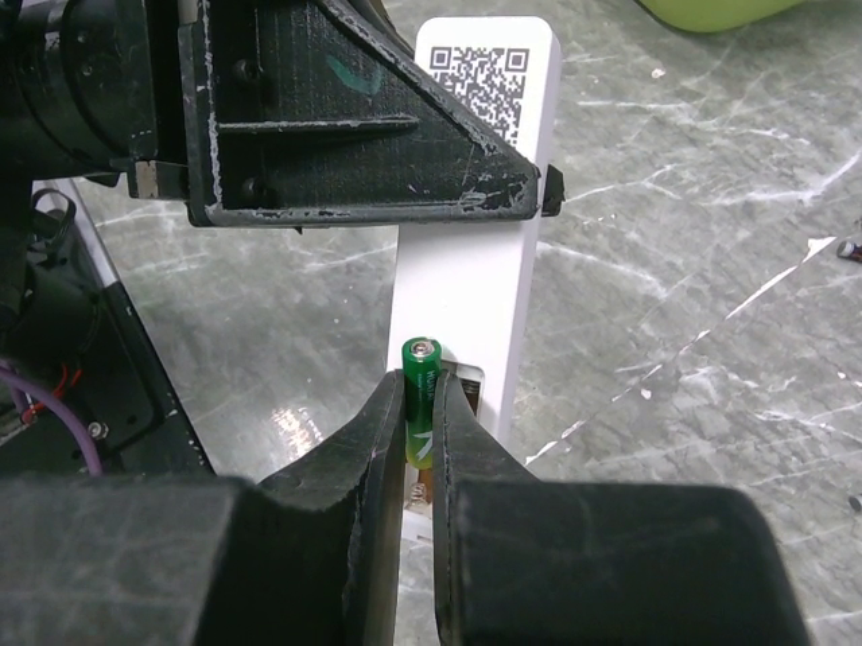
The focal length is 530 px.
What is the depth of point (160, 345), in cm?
37.2
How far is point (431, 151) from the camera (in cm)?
13.0
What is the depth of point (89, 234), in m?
0.41
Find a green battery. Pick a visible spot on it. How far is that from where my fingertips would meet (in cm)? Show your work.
Where the fingertips would meet: pixel (421, 386), depth ≈ 14.9 cm
Green battery: pixel (420, 353), depth ≈ 13.6 cm
Forward = object depth − fingertip depth = 13.6 − 14.9 = -1.3 cm
Right of the fingertips ≈ 0.0 cm
Down from the fingertips ≈ -1.0 cm
Distance = √(forward² + right² + down²) = √((-1.3)² + 0.0² + (-1.0)²) = 1.6 cm
